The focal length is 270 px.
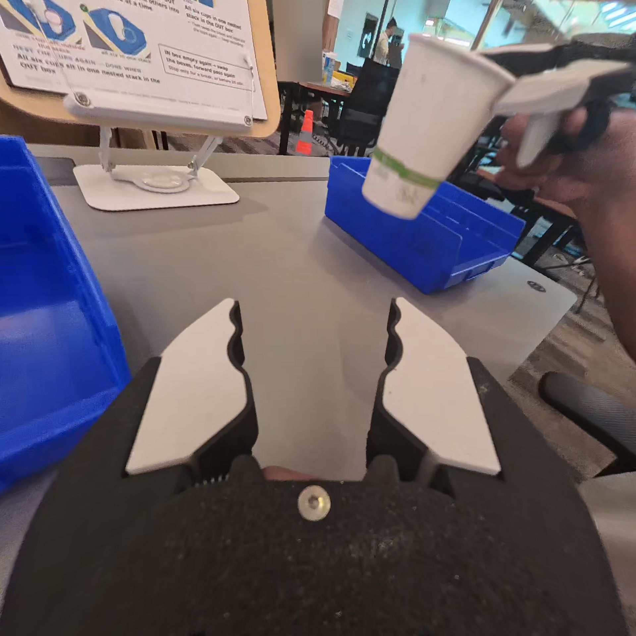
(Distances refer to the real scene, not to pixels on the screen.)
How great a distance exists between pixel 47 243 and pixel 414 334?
408 millimetres

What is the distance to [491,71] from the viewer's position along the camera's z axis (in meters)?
0.169

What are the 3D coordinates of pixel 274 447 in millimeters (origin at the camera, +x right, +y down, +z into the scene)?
(-33, 99, 204)

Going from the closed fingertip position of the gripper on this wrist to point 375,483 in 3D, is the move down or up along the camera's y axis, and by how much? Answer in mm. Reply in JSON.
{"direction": "down", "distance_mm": 42}

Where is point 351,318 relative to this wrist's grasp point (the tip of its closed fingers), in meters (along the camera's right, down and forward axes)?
(0.042, 0.010, 0.187)

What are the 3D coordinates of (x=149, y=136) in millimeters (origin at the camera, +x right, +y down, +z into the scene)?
(-726, -780, 1148)

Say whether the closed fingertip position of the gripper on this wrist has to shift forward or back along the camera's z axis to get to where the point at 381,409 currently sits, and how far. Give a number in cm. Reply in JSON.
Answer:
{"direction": "back", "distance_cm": 7.2}

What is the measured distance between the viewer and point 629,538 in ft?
0.668

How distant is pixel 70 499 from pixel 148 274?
0.999 ft

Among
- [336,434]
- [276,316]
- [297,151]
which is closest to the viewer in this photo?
[336,434]

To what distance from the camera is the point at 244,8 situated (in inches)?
14.59

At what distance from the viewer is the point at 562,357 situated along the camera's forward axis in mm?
1624

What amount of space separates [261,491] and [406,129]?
0.821 feet

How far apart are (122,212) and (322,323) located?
1.100ft

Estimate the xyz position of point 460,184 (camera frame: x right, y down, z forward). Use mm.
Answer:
(1249, -1168, 2337)

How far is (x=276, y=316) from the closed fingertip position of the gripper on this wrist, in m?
0.168

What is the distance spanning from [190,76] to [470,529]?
493 mm

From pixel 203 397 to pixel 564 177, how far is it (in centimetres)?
37.1

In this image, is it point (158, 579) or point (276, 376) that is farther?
point (276, 376)

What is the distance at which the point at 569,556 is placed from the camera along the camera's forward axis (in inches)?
1.80

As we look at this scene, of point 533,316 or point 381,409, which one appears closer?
point 381,409

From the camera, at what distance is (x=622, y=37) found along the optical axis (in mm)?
204

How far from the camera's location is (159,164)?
1.738ft

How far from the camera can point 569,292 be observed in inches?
20.92

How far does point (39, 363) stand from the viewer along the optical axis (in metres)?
0.207

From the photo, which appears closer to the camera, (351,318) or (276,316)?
(276,316)

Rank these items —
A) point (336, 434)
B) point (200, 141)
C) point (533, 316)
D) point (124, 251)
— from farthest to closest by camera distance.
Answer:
point (200, 141), point (533, 316), point (124, 251), point (336, 434)
